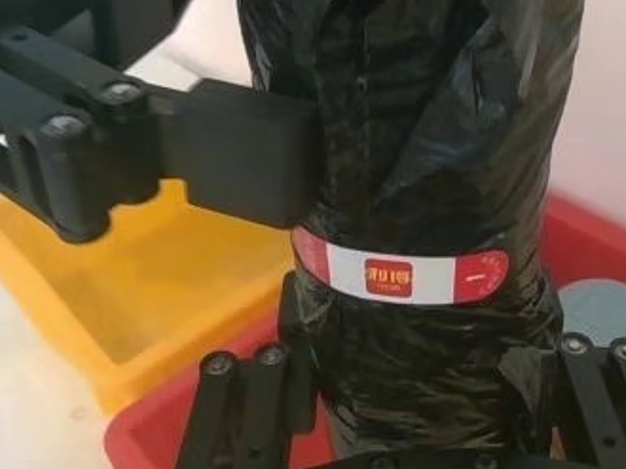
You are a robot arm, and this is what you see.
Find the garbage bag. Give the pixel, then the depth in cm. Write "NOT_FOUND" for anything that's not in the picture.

(423, 23), 9.7 centimetres

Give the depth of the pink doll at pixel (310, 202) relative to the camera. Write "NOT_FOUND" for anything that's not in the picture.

NOT_FOUND

